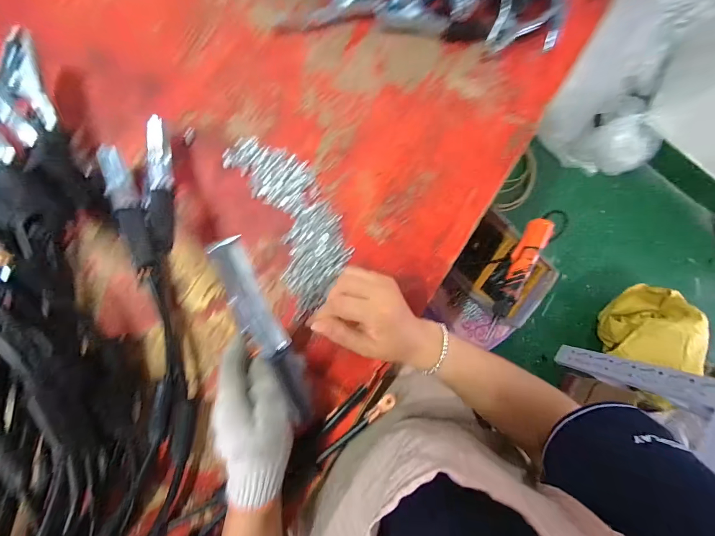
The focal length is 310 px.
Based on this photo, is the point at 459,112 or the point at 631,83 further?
the point at 631,83

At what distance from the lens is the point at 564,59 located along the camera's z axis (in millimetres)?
439

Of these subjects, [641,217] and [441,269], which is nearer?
[441,269]

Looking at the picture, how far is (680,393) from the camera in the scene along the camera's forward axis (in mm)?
889

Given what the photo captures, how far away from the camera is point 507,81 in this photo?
16.60 inches

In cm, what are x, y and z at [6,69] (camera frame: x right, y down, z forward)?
(-32.5, -18.3, 28.7)

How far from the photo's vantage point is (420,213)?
388 millimetres

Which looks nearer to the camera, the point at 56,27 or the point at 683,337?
the point at 56,27

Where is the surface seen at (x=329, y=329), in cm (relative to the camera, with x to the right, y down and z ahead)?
(-2.4, 5.3, 26.9)

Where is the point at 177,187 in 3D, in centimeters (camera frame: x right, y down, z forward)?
(-20.0, -8.9, 34.6)

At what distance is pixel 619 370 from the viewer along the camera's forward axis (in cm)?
105.7

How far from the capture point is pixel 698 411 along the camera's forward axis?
33.59 inches

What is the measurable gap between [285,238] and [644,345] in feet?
4.835

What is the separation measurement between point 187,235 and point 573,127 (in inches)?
64.02

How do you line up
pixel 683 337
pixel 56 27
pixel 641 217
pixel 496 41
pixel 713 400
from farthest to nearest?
pixel 641 217 > pixel 683 337 > pixel 713 400 > pixel 496 41 > pixel 56 27

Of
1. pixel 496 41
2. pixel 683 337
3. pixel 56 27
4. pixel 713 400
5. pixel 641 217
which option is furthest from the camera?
pixel 641 217

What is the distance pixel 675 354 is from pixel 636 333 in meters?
0.131

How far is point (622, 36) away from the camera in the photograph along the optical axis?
104.9 centimetres

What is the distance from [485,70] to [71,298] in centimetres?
55.8

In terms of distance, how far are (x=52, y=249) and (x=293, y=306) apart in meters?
0.244

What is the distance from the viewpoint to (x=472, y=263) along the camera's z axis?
704 mm

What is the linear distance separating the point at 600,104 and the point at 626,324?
87.9 cm

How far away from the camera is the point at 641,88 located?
3.818 feet
